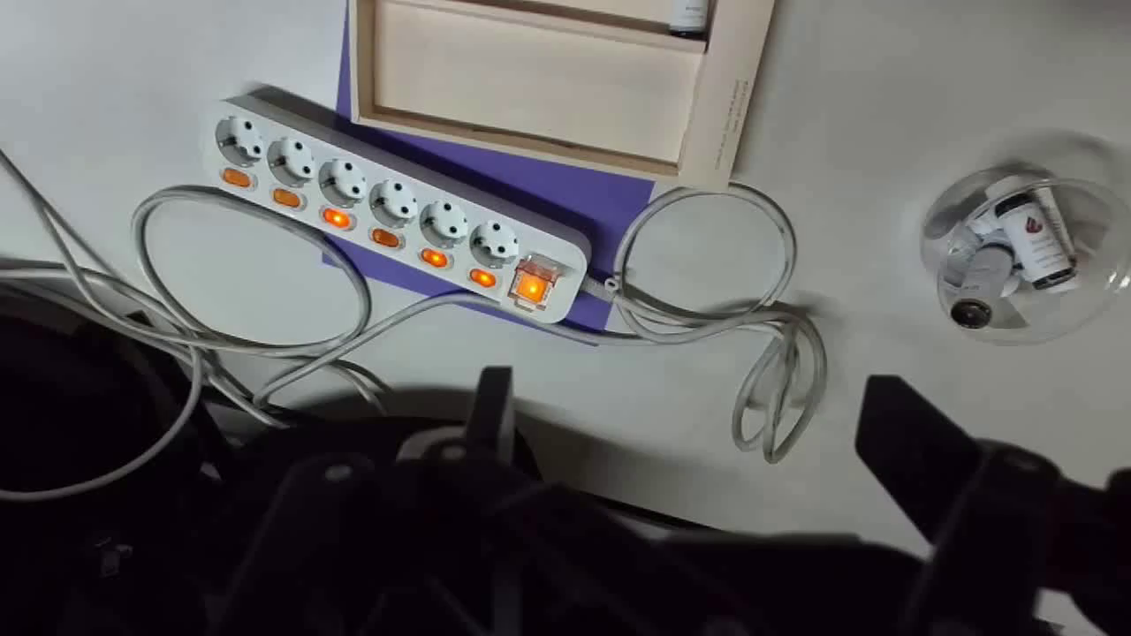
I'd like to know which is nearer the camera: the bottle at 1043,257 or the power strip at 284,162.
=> The bottle.
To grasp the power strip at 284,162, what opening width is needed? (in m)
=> 0.078 meters.
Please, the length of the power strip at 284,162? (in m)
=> 0.314 meters.
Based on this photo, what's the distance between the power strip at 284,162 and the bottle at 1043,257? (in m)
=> 0.554 meters.
